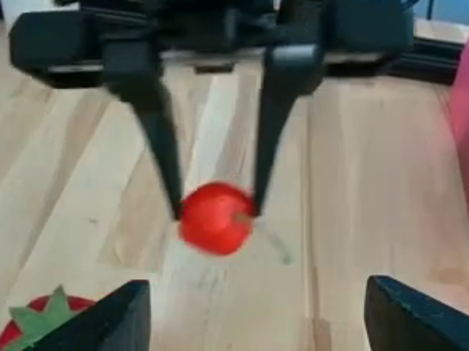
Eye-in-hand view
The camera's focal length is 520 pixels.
The estimated depth of the tomato at pixel (217, 208) from the camera is 10 inches.
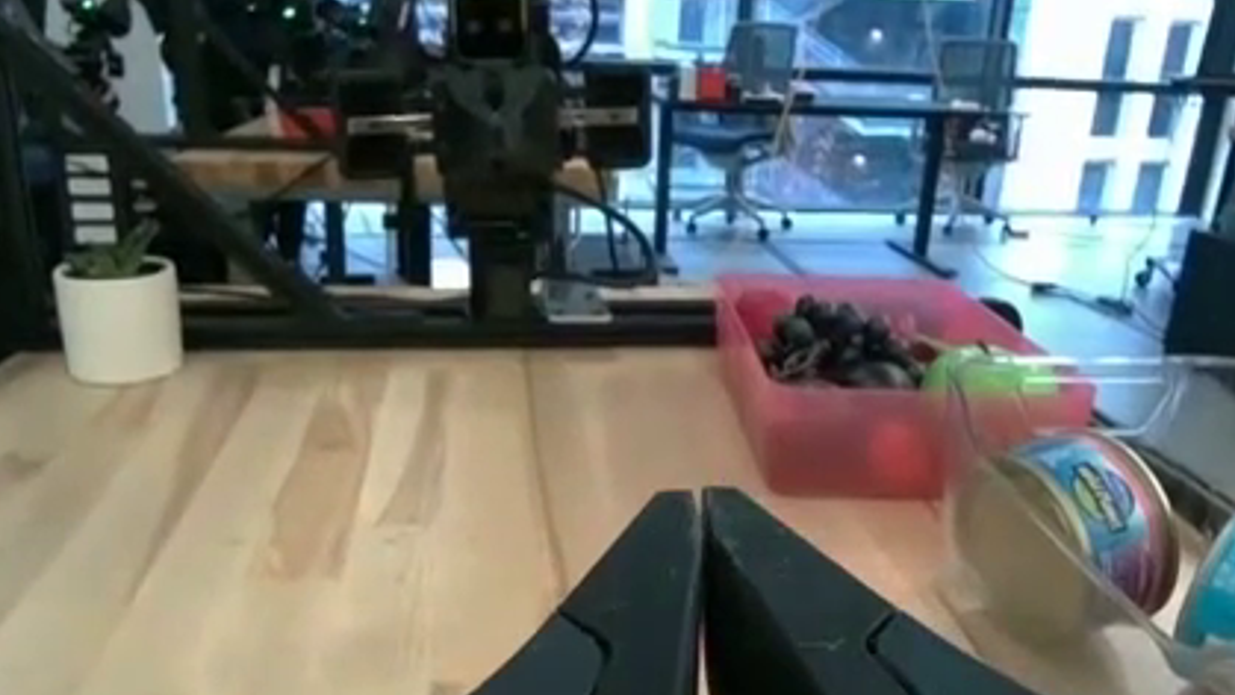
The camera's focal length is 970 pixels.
The estimated depth of the tin can at pixel (1059, 507) from the camera is 15 inches.
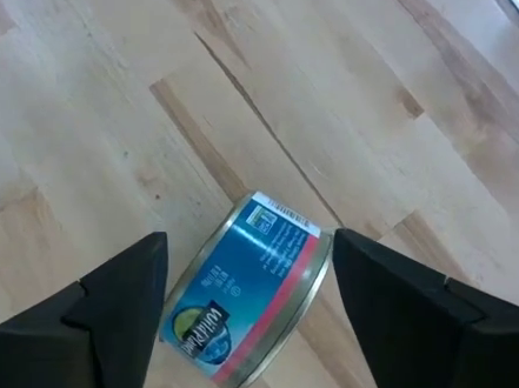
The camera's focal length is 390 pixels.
The estimated depth of the tuna can at pixel (246, 288) from the camera is 6 inches.
